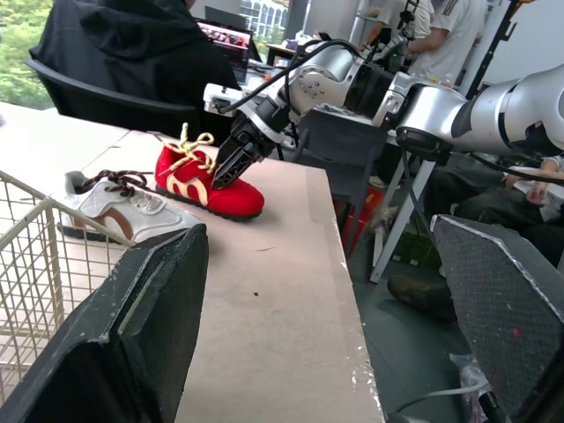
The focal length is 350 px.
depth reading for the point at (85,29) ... 721 millimetres
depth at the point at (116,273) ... 69 millimetres
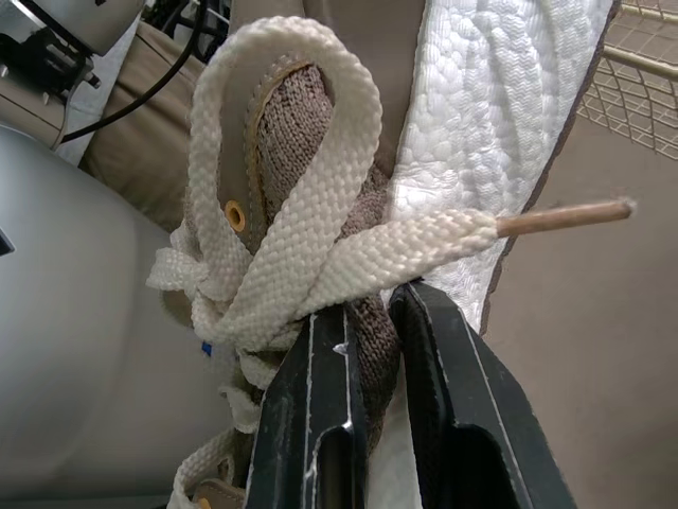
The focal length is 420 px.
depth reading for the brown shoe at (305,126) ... 81 millimetres
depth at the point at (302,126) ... 81 millimetres
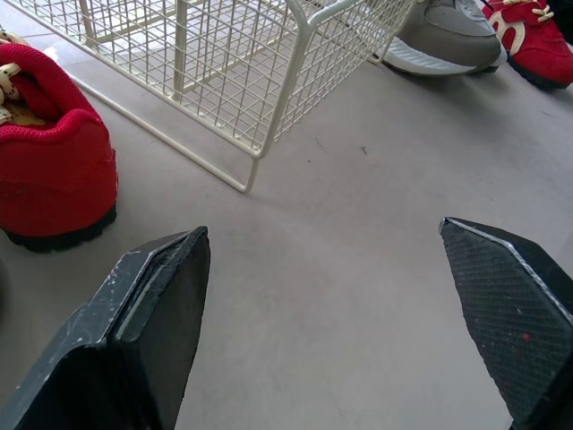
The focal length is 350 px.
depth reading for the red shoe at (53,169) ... 128 millimetres
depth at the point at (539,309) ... 63 millimetres
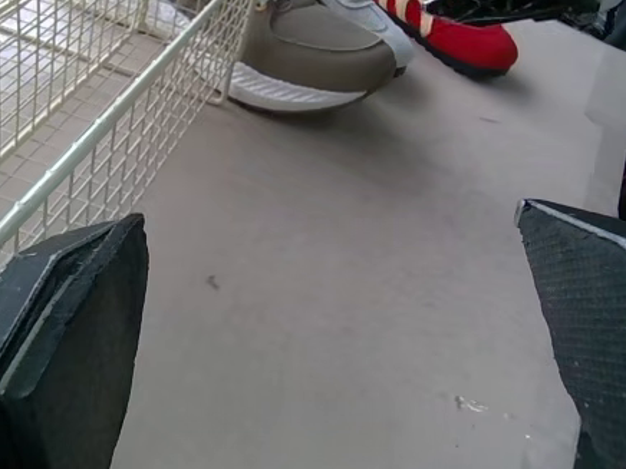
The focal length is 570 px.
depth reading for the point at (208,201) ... 295 millimetres
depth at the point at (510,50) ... 483 millimetres
